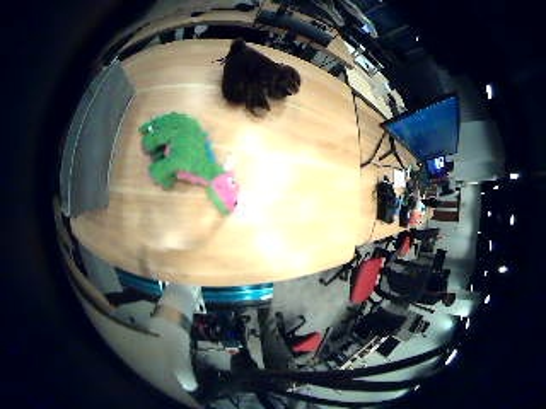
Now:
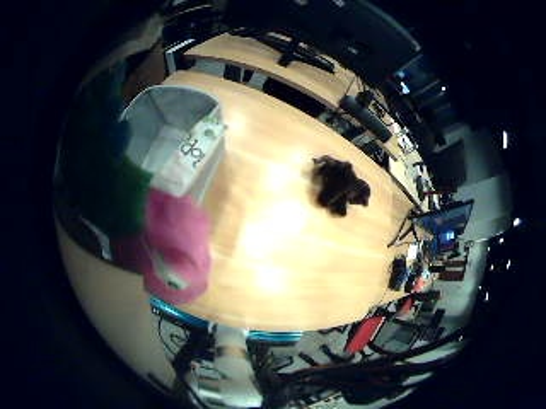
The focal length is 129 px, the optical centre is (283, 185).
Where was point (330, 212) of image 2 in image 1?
[248, 109]
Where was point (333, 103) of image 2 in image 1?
[248, 21]
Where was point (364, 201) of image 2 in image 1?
[290, 85]
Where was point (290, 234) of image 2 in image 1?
hidden
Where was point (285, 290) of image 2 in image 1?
[207, 220]
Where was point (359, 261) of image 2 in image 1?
[316, 175]
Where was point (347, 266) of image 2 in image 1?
[297, 182]
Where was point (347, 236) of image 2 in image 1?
[285, 139]
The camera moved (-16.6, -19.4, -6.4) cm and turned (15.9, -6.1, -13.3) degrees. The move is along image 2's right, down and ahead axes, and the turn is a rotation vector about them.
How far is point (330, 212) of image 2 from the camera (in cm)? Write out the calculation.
Match in image 1: (248, 109)
Lens distortion: too large to triangulate
Depth ≈ 39.8 cm
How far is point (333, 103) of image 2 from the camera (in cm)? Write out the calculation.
Match in image 1: (248, 21)
Lens distortion: too large to triangulate
Depth ≈ 44.9 cm
